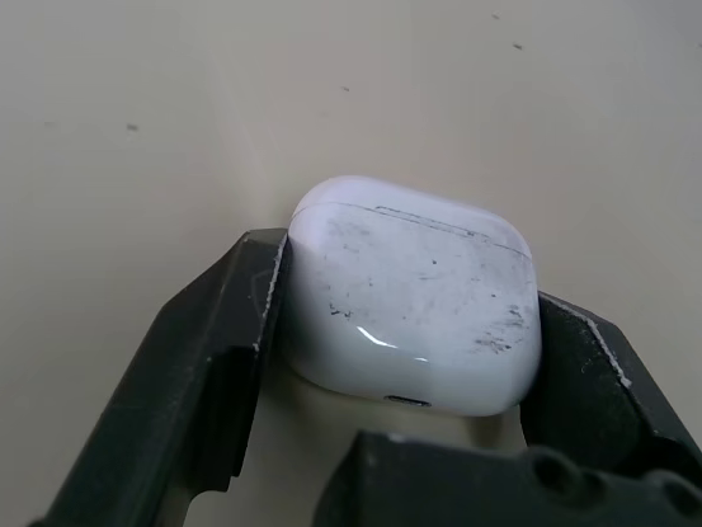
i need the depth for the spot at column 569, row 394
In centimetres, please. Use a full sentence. The spot at column 569, row 394 is at a depth of 7.9 centimetres.
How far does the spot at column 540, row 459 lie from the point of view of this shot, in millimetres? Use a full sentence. The spot at column 540, row 459 has a depth from the camera of 57 millimetres.
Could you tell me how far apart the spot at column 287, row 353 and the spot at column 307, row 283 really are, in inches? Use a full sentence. A string stretched from the spot at column 287, row 353 to the spot at column 307, row 283 would measure 0.5 inches.
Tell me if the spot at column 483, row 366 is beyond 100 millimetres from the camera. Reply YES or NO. NO
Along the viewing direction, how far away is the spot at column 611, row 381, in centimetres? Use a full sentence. The z-distance from the camera to the spot at column 611, row 381 is 7.0 centimetres.
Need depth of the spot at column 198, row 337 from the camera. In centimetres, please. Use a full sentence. The spot at column 198, row 337 sits 6.5 centimetres from the camera.
